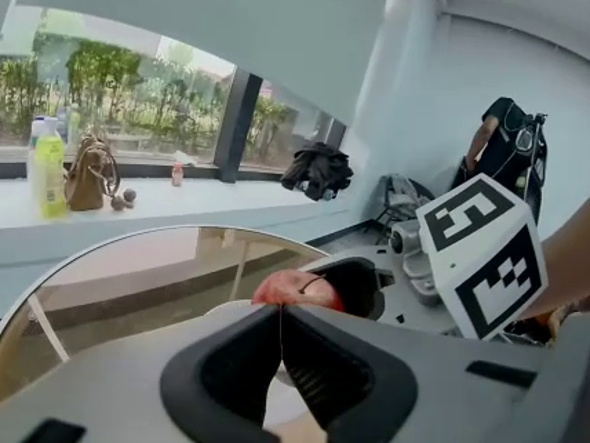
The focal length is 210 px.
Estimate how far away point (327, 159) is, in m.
1.452
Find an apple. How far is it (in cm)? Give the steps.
Location: (283, 289)
Endpoints: (259, 285), (335, 291)
Apparent size = sqrt((335 - 259)**2 + (291 - 285)**2) = 76 px
Actual size ~ 6.5 cm
Distance from the camera = focal length * actual size / apparent size = 210 * 6.5 / 76 = 18.0 cm
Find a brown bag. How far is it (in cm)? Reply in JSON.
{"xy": [94, 177], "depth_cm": 42.4}
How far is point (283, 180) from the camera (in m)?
1.348
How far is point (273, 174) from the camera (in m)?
1.362
